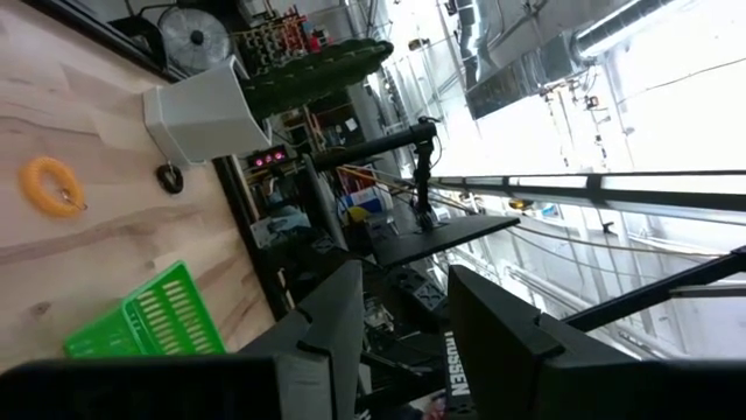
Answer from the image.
**If the orange spring keychain were pushed directly away from the centre of the photo, which way would it move in the image, right or left?**
Left.

**Which side of the orange spring keychain is its near side to the gripper, right or left, as the camera sees it?**
Right.

**Which side of centre would the basket at (159, 324) appear on in a copy of this photo wrongly mirrored left-to-right once, right or left?**
Right.

**Counting pixel columns from the left edge, does the basket at (159, 324) come before the middle column?**
Yes.

